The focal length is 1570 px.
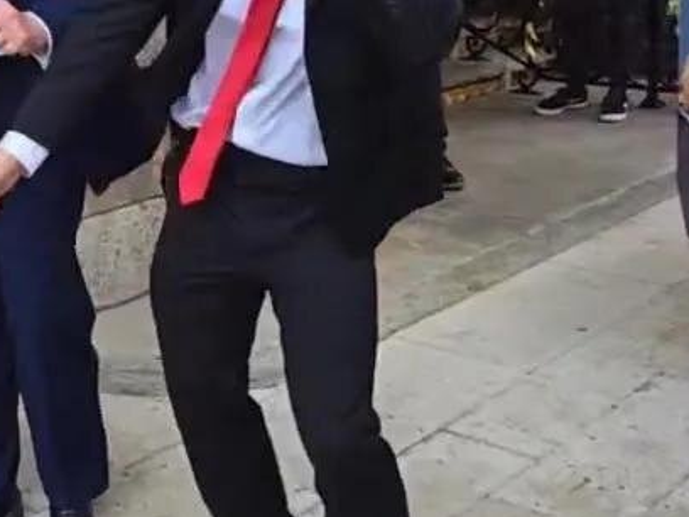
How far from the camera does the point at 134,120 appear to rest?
3.22 metres

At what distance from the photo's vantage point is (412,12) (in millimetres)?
2346

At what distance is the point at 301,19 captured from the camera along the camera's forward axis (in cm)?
255

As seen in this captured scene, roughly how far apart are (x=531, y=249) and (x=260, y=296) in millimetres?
2877

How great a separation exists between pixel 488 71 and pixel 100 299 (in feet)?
14.1

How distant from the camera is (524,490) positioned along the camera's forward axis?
374cm

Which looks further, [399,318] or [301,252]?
[399,318]

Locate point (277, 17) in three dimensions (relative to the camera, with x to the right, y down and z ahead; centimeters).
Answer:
(-11, -40, 256)

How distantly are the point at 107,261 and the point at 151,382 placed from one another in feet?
1.69

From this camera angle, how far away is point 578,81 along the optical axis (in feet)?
25.7

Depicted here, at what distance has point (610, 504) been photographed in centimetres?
367

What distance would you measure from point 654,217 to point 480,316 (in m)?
1.38

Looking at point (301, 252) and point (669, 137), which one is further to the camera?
point (669, 137)

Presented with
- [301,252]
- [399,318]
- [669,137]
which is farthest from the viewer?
[669,137]

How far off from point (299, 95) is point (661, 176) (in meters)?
4.14

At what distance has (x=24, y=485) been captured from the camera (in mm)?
3818

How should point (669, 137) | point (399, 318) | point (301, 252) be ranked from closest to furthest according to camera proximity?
point (301, 252), point (399, 318), point (669, 137)

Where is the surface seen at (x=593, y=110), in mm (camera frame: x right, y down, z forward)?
(1246, -745, 7915)

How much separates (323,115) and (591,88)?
6.18 meters

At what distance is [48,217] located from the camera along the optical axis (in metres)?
3.24

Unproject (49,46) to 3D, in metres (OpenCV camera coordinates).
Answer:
(-0.57, -0.41, 3.00)

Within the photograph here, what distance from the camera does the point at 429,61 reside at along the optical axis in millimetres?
2427
